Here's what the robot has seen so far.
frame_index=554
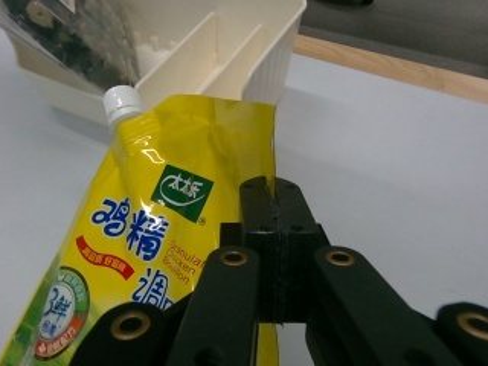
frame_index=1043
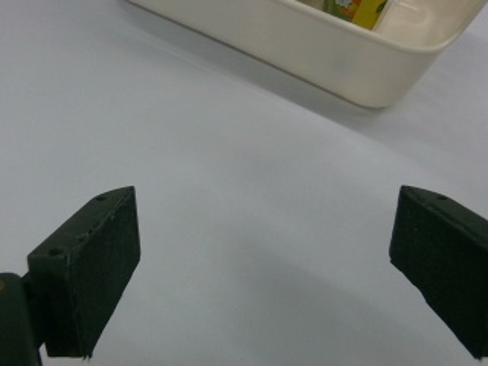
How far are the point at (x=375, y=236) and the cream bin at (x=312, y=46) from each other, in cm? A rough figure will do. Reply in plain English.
The point at (x=375, y=236) and the cream bin at (x=312, y=46) are 10 cm apart.
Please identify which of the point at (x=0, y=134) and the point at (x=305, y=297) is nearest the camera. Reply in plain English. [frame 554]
In the depth comparison of the point at (x=0, y=134) and the point at (x=305, y=297), the closer one is the point at (x=305, y=297).
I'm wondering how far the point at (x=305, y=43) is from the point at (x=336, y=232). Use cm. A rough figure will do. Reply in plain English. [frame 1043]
The estimated distance from the point at (x=305, y=43) to the point at (x=336, y=232) is 10 cm.
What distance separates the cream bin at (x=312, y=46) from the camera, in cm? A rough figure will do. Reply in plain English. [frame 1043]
From where the picture was taken, the cream bin at (x=312, y=46) is about 17 cm away.
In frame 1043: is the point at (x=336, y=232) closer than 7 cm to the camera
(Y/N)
N
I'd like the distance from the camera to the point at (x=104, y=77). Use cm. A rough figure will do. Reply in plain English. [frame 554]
Relative to the camera, the point at (x=104, y=77) sits at a depth of 25 cm.
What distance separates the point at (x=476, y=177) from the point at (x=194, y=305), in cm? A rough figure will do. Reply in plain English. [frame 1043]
The 3D distance between the point at (x=476, y=177) and the point at (x=194, y=305) comes to 16 cm.
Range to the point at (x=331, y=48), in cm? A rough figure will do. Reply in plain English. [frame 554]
Seen from the camera, the point at (x=331, y=48) lies at a depth of 41 cm.
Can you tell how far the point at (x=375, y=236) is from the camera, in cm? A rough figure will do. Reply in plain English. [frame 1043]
The distance from the camera to the point at (x=375, y=236) is 16 cm.
